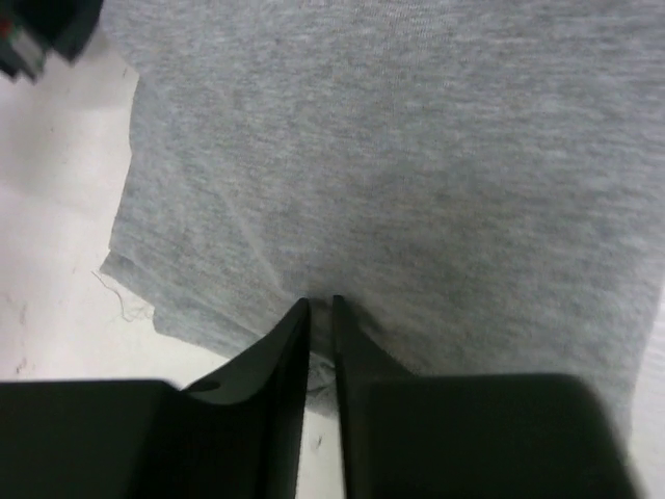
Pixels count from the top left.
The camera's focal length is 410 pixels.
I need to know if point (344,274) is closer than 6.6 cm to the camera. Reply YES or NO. NO
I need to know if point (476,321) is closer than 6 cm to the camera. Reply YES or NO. NO
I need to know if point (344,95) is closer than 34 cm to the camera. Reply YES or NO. YES
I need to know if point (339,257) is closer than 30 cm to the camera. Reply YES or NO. YES
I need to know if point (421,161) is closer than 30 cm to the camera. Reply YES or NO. YES
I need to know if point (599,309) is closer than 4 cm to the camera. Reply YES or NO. NO
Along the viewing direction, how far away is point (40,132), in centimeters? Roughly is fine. around 26 cm
